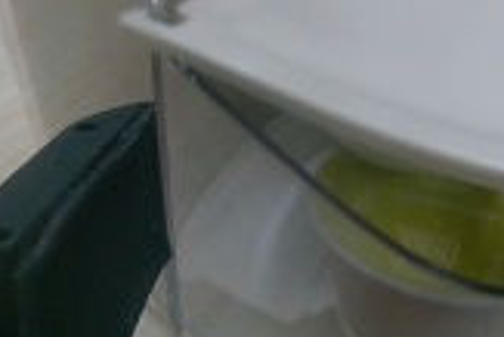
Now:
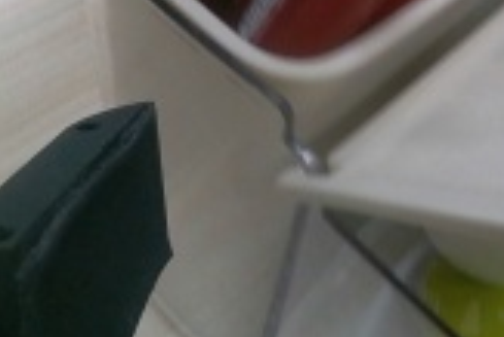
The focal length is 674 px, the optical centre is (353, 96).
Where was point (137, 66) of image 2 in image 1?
out of view
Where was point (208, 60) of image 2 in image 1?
out of view
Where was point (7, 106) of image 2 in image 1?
out of view
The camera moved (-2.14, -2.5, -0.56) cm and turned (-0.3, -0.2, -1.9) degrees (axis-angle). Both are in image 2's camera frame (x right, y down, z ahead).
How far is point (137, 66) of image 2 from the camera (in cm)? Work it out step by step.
In image 1: out of view, so can't triangulate
Depth by eye ≈ 12.8 cm
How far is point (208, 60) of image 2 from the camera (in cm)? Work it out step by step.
In image 1: out of view, so can't triangulate
Depth by eye ≈ 10.2 cm
